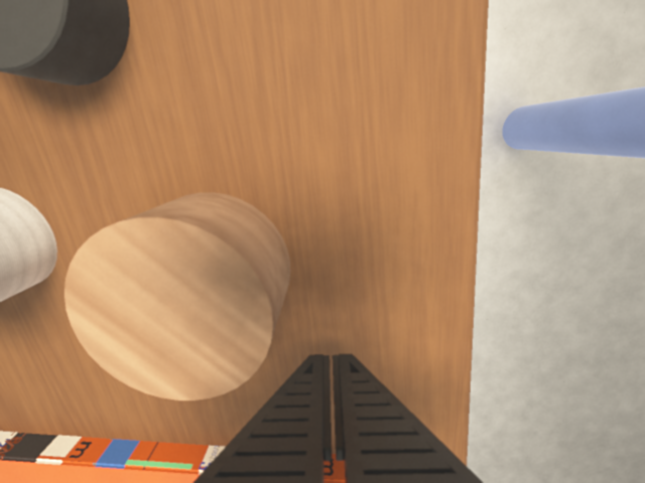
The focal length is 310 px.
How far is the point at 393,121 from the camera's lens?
92 mm

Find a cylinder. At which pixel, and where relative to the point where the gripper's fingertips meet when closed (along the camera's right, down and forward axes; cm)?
(180,296), offset (-3.7, -2.3, -2.0)

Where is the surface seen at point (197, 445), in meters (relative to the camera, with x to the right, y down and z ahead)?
(-0.054, 0.088, 0.136)

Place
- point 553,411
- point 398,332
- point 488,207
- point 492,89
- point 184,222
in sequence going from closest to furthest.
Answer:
point 184,222
point 398,332
point 492,89
point 488,207
point 553,411

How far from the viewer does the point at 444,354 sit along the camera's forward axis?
0.116 meters

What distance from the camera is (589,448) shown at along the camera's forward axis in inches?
38.05

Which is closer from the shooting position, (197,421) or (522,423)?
(197,421)

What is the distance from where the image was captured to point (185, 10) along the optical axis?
0.278 feet

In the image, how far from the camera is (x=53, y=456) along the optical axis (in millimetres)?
128

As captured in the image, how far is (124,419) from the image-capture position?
0.436ft

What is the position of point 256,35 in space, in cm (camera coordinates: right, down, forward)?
(-1.8, -5.6, 8.6)

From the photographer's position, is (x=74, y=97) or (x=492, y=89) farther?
(x=492, y=89)

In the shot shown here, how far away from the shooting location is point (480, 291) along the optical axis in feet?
2.666

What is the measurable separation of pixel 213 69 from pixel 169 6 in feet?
0.060

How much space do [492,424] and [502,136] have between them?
2.739 feet

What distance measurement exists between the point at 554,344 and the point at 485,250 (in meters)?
0.355

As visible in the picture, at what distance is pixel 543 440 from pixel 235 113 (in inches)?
50.92

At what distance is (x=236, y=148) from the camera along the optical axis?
0.314 feet
